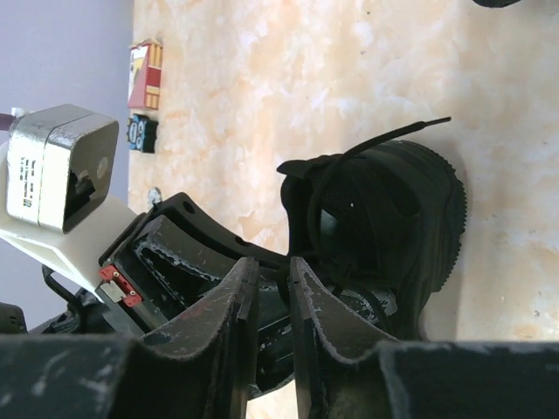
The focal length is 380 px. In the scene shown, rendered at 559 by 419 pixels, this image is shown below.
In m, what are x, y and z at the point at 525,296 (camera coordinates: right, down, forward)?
(0.145, 0.051, 0.219)

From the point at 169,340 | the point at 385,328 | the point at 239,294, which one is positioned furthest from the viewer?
the point at 385,328

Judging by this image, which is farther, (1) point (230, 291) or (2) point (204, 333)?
(1) point (230, 291)

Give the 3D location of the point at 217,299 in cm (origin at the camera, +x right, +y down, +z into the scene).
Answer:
(-1.6, 2.3, 9.7)

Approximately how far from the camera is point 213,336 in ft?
0.23

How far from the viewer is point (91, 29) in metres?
0.63

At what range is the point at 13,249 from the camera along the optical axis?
57.9cm

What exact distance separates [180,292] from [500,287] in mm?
191

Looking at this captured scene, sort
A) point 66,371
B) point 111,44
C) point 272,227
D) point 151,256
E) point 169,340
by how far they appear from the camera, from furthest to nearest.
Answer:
point 111,44 > point 272,227 > point 151,256 > point 169,340 > point 66,371

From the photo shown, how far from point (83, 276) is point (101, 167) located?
0.155 feet

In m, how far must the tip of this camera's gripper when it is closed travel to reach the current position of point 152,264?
0.05

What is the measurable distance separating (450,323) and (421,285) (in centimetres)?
5.4

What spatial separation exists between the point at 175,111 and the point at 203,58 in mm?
88

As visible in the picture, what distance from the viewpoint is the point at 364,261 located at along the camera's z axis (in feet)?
0.65

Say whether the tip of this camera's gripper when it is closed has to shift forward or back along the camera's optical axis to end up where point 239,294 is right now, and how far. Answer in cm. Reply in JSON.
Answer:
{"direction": "back", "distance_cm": 4.7}

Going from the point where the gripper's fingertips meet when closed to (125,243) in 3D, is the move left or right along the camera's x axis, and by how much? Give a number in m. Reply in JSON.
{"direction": "left", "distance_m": 0.060}

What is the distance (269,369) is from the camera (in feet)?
0.61

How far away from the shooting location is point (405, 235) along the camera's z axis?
0.21m

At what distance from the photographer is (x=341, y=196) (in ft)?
0.63

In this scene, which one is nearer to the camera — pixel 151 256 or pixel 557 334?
pixel 151 256

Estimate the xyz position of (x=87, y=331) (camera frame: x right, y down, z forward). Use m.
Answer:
(-0.094, 0.059, 0.183)

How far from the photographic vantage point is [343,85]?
314 mm

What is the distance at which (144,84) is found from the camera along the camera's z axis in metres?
0.54

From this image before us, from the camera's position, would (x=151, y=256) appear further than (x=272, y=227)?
No

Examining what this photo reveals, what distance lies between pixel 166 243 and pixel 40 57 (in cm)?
59.1

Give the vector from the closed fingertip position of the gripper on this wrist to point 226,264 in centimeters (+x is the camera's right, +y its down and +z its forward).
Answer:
(-2.1, 0.4, 2.3)

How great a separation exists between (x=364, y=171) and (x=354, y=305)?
0.234 feet
